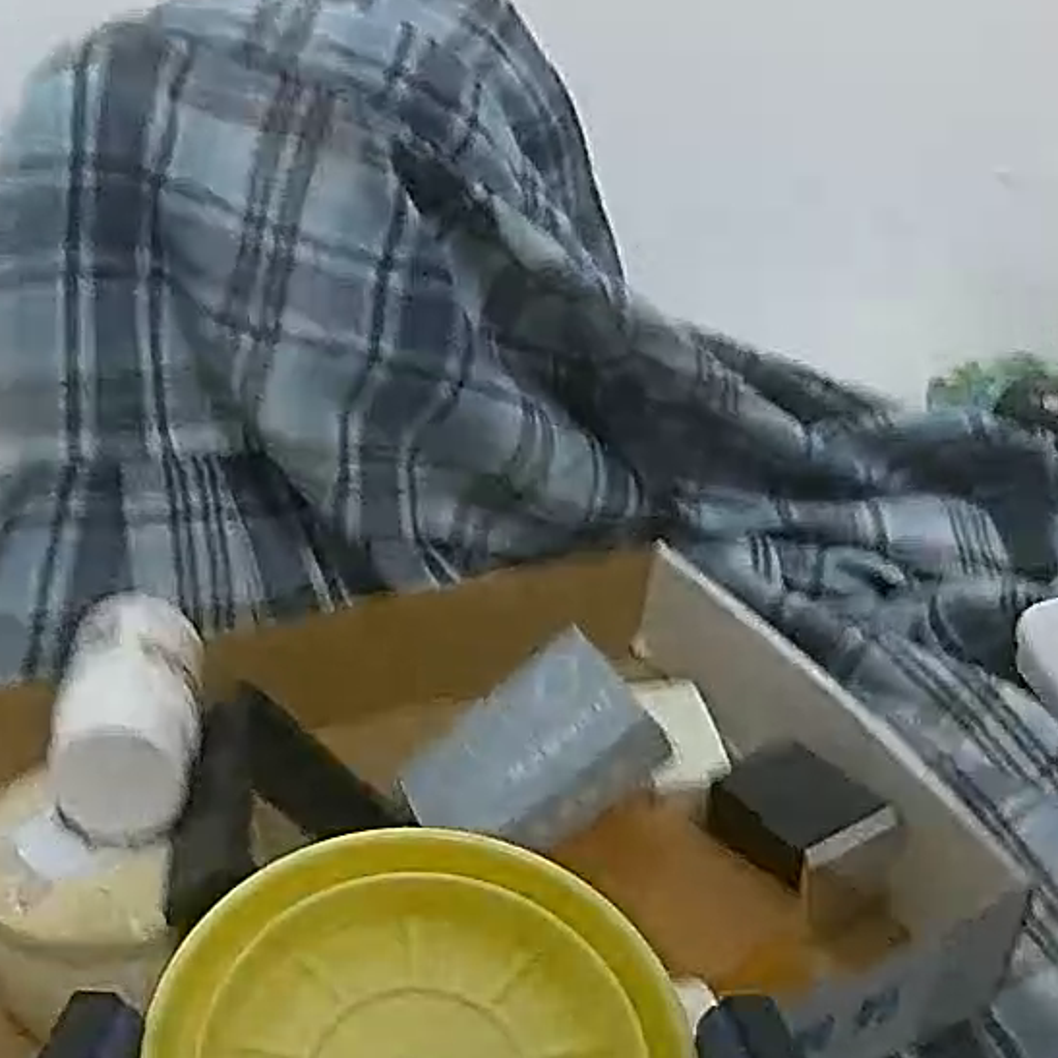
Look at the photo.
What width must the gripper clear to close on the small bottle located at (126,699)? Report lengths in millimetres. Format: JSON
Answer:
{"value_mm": 32}
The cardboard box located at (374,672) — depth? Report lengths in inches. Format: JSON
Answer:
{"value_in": 14.4}
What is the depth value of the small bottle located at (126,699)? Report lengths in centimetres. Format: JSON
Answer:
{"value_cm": 24.8}
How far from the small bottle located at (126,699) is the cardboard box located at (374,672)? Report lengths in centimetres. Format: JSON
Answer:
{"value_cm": 12.7}
